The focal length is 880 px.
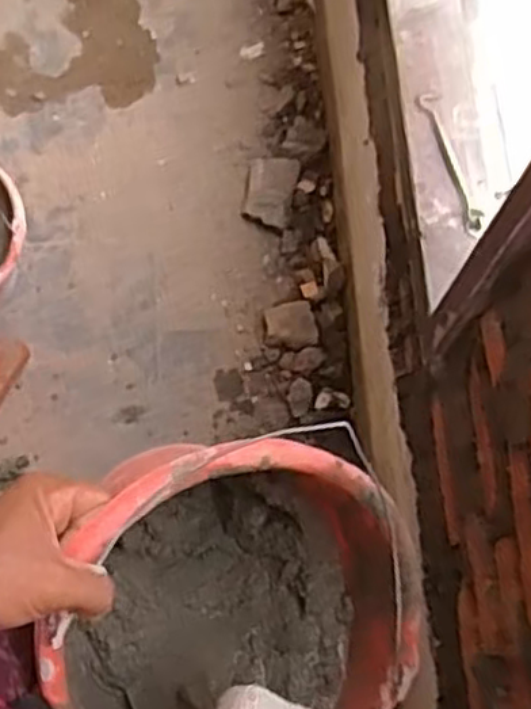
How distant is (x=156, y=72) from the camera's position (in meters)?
1.822

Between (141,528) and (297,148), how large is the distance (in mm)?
1268

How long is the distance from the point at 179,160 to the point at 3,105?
38.1cm

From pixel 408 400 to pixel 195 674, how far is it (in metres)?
0.751

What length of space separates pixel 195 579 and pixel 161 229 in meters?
1.126

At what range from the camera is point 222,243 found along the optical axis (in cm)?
165.2

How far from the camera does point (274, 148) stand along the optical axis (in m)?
1.750

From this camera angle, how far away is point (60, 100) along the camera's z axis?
1.780 m

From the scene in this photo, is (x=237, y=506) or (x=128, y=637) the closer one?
(x=128, y=637)

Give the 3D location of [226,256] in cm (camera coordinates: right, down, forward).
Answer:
(-7.3, -17.8, 164.0)

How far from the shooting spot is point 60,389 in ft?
4.974

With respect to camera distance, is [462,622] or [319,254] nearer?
[462,622]

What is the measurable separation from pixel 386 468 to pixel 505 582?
34.5cm

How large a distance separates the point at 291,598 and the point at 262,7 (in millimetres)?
1592

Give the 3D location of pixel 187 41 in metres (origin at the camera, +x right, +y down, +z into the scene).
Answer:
(-0.164, -0.641, 1.868)

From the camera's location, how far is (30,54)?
1832 millimetres

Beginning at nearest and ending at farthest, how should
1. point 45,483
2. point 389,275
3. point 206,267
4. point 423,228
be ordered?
point 45,483, point 423,228, point 389,275, point 206,267

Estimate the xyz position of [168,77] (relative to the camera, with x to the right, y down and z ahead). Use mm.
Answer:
(-198, -553, 1814)

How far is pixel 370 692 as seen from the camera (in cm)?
56.1

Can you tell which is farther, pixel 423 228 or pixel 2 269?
pixel 2 269

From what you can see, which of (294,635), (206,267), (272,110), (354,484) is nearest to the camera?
(354,484)

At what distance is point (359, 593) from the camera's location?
572 mm

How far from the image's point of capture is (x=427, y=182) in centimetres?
116.0
